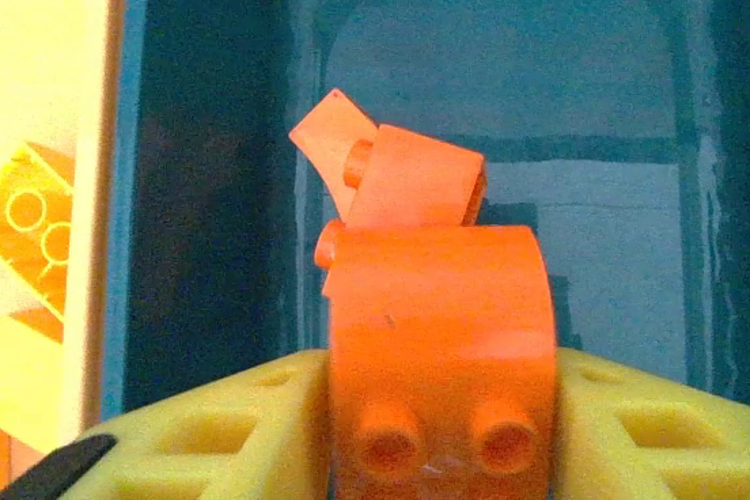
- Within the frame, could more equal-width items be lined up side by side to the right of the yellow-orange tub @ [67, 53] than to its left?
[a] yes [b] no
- [a]
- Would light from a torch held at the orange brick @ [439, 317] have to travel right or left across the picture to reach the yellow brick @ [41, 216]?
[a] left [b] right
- [a]
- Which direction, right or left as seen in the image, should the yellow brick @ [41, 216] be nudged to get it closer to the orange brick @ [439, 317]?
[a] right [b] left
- [a]
